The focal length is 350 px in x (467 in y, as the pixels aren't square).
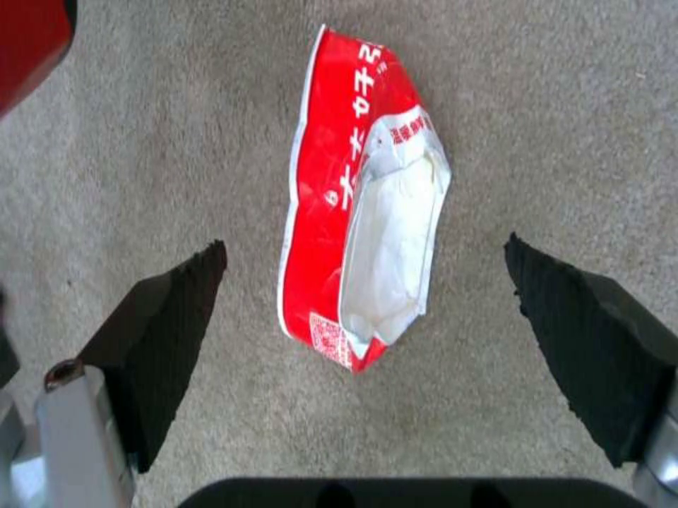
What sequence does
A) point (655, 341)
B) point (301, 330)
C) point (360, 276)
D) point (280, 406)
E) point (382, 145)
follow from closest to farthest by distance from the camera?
point (655, 341) → point (382, 145) → point (360, 276) → point (301, 330) → point (280, 406)

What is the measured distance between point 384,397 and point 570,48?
19.7cm

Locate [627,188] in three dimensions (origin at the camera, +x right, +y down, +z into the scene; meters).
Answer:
(0.149, -0.027, 0.178)

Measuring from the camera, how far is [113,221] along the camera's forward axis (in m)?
0.357

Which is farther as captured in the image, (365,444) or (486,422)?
(365,444)

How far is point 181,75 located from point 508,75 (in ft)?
0.835

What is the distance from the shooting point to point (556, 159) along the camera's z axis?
0.190 metres

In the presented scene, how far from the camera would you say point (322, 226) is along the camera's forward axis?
0.234 metres

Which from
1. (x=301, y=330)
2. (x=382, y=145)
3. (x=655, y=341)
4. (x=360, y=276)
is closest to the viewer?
(x=655, y=341)

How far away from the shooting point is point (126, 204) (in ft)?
1.131

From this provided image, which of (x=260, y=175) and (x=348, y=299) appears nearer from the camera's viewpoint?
(x=348, y=299)

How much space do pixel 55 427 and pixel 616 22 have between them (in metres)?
0.245

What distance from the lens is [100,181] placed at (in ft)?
1.172

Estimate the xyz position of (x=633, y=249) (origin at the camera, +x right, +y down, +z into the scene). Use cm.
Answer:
(15.4, -0.3, 18.0)

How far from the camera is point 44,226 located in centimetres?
41.1

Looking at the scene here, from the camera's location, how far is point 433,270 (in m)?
0.226

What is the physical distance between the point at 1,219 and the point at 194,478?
365mm

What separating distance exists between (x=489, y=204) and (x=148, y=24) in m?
0.302

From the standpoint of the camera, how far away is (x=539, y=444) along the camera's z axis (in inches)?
8.27

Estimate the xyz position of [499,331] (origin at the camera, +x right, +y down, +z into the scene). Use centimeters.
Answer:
(9.9, 3.5, 21.3)

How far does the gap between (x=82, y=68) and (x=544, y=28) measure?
0.405 m

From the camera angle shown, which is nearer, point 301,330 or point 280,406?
point 301,330

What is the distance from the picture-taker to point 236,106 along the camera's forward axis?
0.274 metres
